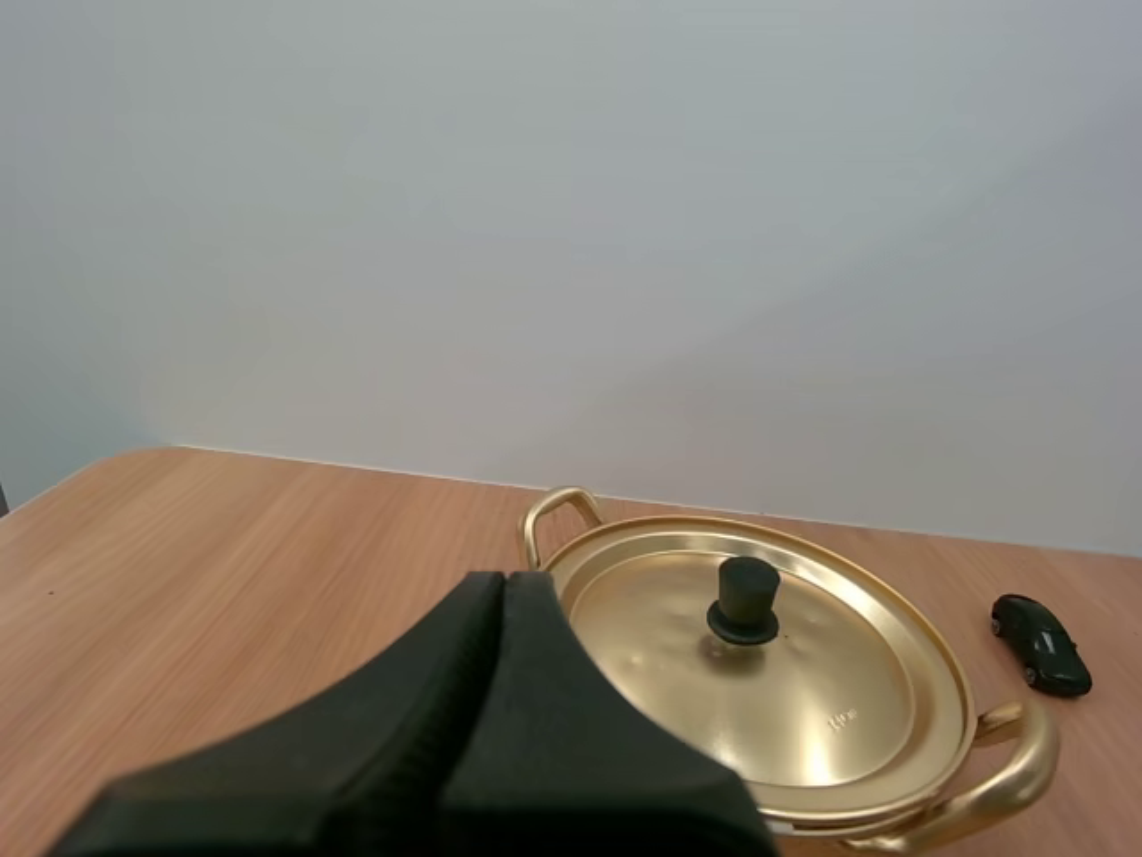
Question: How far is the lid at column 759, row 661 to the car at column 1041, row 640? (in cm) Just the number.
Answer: 22.1

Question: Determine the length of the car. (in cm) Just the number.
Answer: 6.4

